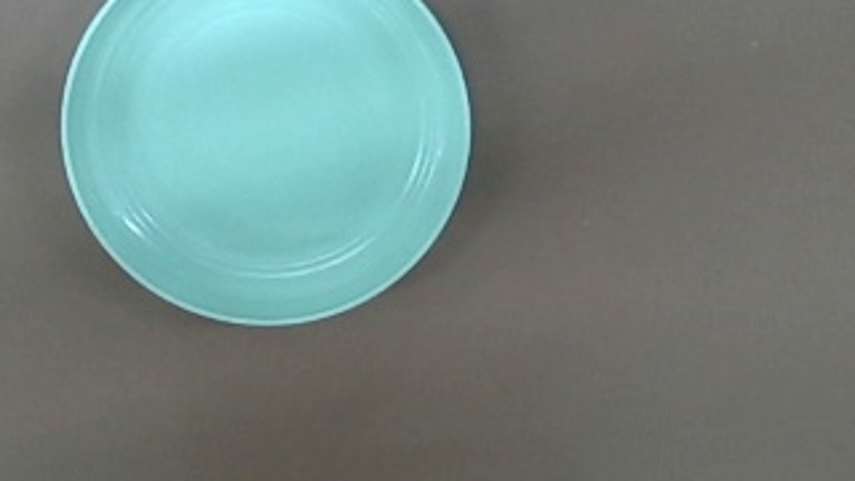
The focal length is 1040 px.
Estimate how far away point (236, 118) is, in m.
0.523
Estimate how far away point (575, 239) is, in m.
0.547
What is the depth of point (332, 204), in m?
0.534
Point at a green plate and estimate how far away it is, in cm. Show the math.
Pixel: (268, 132)
Opposite edges: (62, 128), (468, 128)
Size in pixels = 468 - 62 = 406 px
Actual size ≈ 19.7 cm
Distance from the camera = focal length × actual size / size in pixels = 1040 × 19.7 / 406 = 50.5 cm
